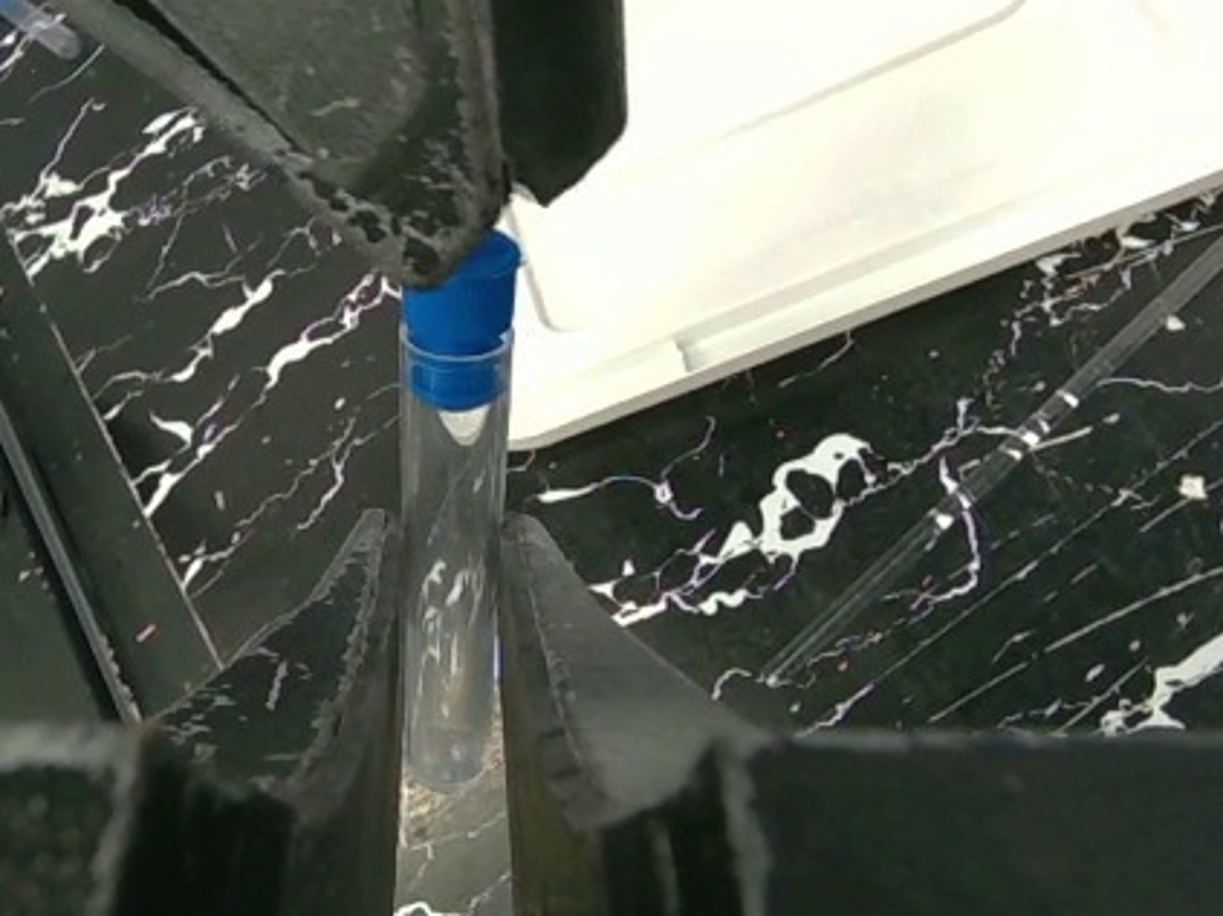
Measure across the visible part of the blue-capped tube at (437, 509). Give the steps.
True size ≈ 1.2 cm
Edges: (402, 507), (500, 513)
Apparent size = √((500 − 402)² + (513 − 507)²) = 98 px
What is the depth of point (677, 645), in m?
0.325
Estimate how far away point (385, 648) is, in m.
0.100
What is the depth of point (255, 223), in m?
0.448
